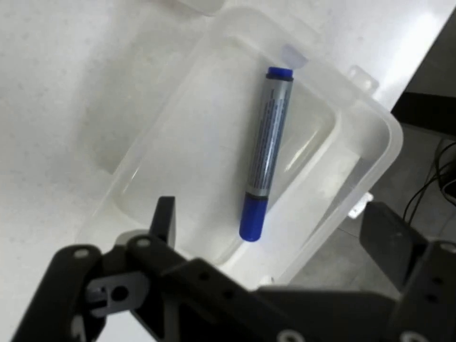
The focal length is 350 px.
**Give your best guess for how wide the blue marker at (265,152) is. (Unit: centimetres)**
1.7 centimetres

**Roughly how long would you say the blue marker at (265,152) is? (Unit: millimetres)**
129 millimetres

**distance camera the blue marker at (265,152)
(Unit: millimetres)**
247 millimetres

